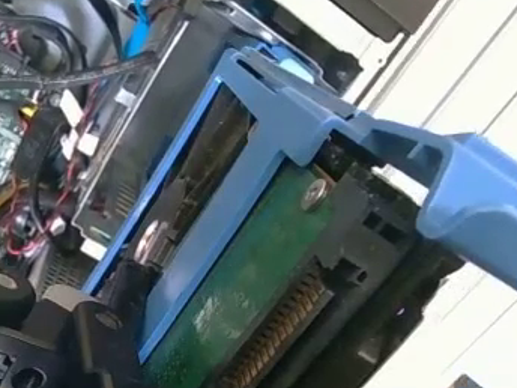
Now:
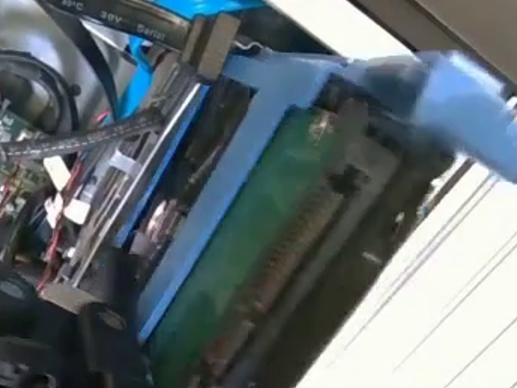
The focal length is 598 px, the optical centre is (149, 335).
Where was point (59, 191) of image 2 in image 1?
[73, 127]
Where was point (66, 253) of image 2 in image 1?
[80, 176]
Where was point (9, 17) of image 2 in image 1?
out of view
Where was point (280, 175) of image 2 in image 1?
moved
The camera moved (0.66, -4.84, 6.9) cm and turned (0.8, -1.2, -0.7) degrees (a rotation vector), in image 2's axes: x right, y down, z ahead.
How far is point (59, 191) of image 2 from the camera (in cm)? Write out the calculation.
Match in image 1: (73, 127)
Lens distortion: small
With the camera's turn undone = (73, 127) rotated by (-0.8, 1.2, 0.7) degrees = (88, 136)
Disparity in y = 136 - 191 = -55 px
Pixels from centre = 136 - 335 = -199 px
Depth = (focal length * move down - pixels from centre * move ahead) / disparity = (598 * (-4.84) - (-199) * 6.9) / (-55) = (-2894.32 - (-1373.1)) / (-55) = -1521.22 / (-55) = 27.7 cm
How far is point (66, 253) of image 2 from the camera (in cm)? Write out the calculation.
Match in image 1: (80, 176)
Lens distortion: small
With the camera's turn undone = (80, 176) rotated by (-0.8, 1.2, 0.7) degrees = (95, 184)
Disparity in y = 184 - 253 = -69 px
Pixels from centre = 184 - 335 = -151 px
Depth = (focal length * move down - pixels from centre * move ahead) / disparity = (598 * (-4.84) - (-151) * 6.9) / (-69) = (-2894.32 - (-1041.9)) / (-69) = -1852.42 / (-69) = 26.8 cm
